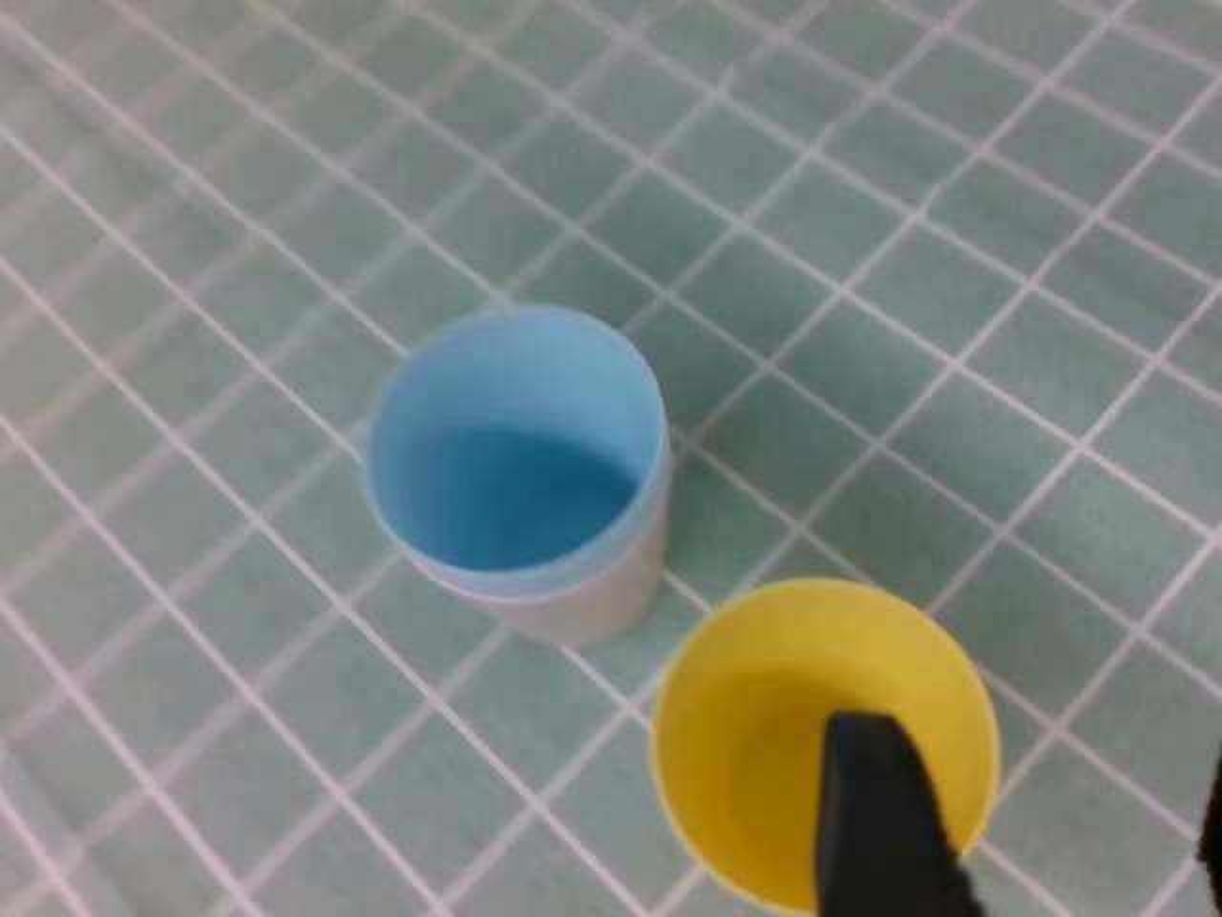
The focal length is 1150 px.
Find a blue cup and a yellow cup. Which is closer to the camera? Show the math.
Blue cup: pixel (520, 463), depth ≈ 37.2 cm
Yellow cup: pixel (795, 650), depth ≈ 30.9 cm
Comparison: 30.9 < 37.2
Closer to the camera: yellow cup
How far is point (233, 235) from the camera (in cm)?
46.5
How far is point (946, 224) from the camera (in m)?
0.417
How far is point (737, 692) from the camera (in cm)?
31.6
